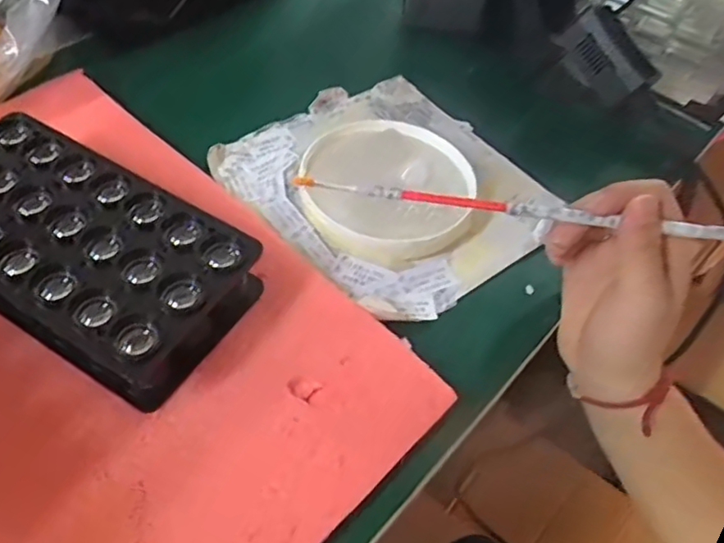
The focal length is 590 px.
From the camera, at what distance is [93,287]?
0.967ft

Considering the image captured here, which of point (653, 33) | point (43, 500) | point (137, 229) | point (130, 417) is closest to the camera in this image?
point (43, 500)

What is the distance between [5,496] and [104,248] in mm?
127

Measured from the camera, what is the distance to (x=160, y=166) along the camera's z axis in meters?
0.405

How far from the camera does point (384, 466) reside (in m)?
0.291

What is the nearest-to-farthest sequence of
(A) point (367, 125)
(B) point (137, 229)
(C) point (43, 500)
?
(C) point (43, 500)
(B) point (137, 229)
(A) point (367, 125)

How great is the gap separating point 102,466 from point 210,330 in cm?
8.3

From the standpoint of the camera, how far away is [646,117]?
50.0cm

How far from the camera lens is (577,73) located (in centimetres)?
49.6

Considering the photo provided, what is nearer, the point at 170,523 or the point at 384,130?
the point at 170,523

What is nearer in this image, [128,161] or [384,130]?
[128,161]

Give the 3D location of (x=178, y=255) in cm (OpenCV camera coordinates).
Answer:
(-9.9, -0.9, 31.6)

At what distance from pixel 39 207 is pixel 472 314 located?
10.20 inches

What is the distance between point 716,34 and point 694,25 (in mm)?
20

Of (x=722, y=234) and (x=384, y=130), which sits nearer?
(x=722, y=234)

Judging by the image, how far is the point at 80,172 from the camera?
34.3 centimetres

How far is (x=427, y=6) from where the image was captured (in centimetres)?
54.9

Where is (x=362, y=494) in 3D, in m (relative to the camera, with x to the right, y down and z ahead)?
(0.000, 0.106, 0.283)

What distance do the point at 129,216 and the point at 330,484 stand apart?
17.9 centimetres

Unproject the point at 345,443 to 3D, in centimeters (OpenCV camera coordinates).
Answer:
(-0.8, 8.6, 29.7)

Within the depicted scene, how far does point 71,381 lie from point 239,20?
0.397 metres

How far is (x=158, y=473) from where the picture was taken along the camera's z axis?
276 millimetres

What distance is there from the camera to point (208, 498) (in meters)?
0.271
